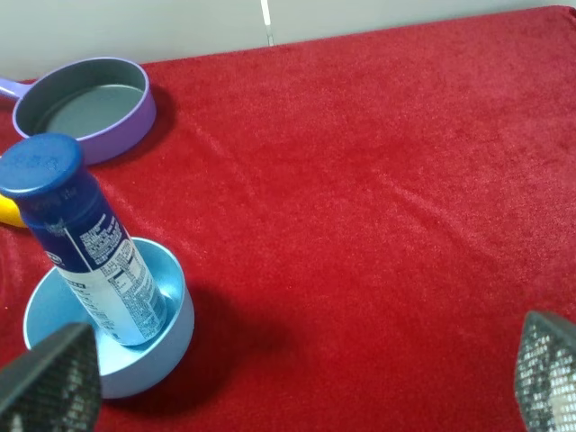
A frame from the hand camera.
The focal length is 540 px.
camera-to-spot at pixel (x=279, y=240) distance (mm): 471
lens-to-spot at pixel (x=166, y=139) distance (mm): 576
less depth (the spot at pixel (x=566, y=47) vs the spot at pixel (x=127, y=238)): spot at pixel (x=127, y=238)
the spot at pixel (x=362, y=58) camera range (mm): 626
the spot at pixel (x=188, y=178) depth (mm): 534
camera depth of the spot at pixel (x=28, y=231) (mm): 514
